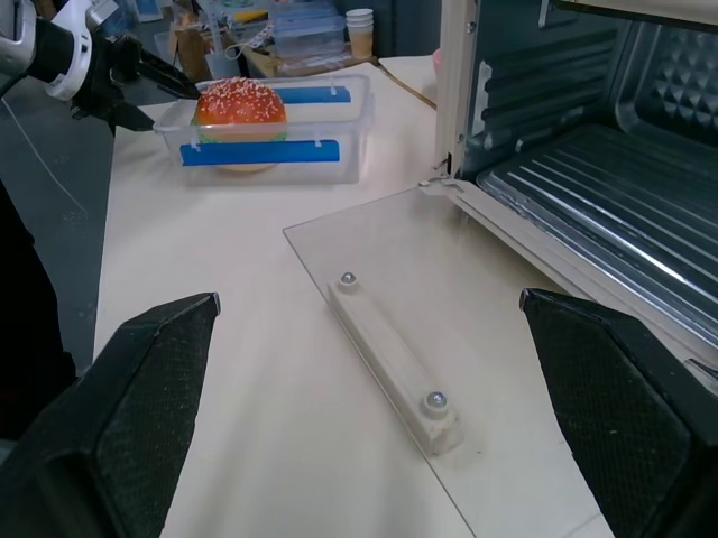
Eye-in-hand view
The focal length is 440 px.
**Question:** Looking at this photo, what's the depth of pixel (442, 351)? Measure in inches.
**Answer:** The camera is 10.5 inches from pixel (442, 351).

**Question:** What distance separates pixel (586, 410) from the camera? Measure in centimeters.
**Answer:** 7.7 centimeters or so.

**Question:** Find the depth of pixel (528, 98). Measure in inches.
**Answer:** Roughly 13.6 inches from the viewpoint.

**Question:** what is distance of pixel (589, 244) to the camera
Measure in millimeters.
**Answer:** Its depth is about 281 millimeters.

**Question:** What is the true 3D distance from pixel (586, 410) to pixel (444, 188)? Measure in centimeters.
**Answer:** ~28.4 centimeters

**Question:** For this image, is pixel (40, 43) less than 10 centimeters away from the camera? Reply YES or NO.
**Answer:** NO

